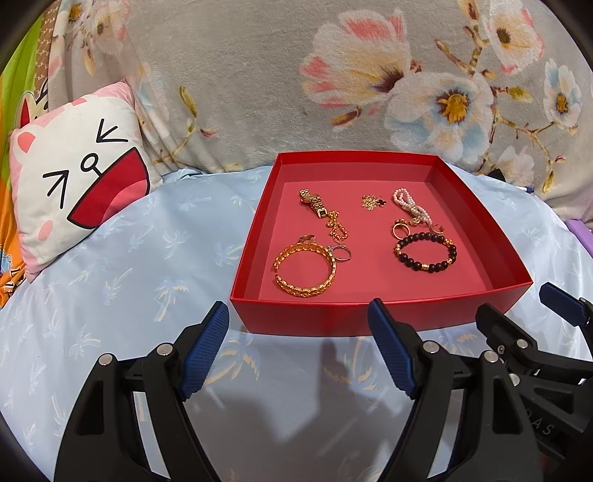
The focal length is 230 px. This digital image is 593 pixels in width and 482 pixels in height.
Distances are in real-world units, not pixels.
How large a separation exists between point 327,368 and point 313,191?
0.762 ft

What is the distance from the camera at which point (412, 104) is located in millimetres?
296

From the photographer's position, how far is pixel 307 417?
11.0cm

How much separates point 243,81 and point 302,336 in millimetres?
384

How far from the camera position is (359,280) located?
0.20 m

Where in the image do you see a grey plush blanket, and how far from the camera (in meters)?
[259, 74], 0.300 meters

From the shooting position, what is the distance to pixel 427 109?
29.3cm

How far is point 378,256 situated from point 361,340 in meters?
0.09

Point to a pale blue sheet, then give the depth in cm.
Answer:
(148, 267), 22.6 cm

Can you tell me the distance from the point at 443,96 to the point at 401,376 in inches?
16.04

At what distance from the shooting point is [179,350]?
0.225 ft

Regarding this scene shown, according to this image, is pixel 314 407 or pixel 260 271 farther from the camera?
pixel 260 271

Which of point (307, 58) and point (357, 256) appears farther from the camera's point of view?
point (307, 58)

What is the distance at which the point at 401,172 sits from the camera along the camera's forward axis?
30.7cm

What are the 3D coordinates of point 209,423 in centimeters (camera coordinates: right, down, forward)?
(-5.6, 11.8, 10.4)

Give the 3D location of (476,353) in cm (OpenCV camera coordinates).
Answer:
(14.4, 9.1, 12.3)

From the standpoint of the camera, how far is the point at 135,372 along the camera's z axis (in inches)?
2.27

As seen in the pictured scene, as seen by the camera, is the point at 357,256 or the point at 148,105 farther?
the point at 148,105

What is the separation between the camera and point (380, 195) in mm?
292
